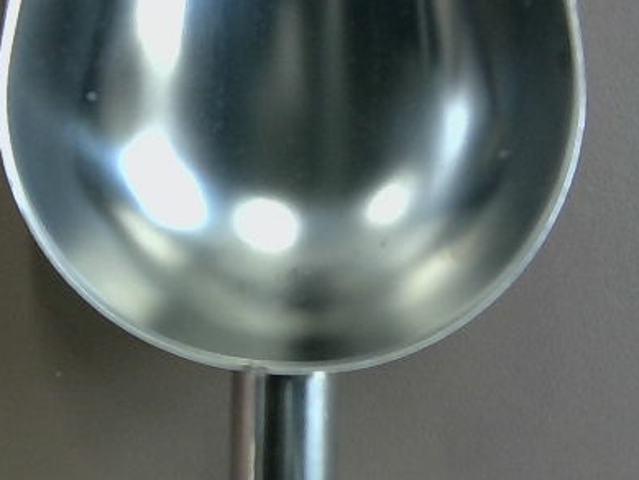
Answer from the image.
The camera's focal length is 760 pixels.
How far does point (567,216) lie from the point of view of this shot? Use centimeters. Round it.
18 centimeters
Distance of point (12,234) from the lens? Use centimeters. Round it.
17 centimeters
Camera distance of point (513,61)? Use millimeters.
142 millimeters
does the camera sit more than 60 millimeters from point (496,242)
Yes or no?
Yes
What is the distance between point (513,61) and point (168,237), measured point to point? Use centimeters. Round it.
7 centimeters
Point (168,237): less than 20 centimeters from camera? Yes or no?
Yes
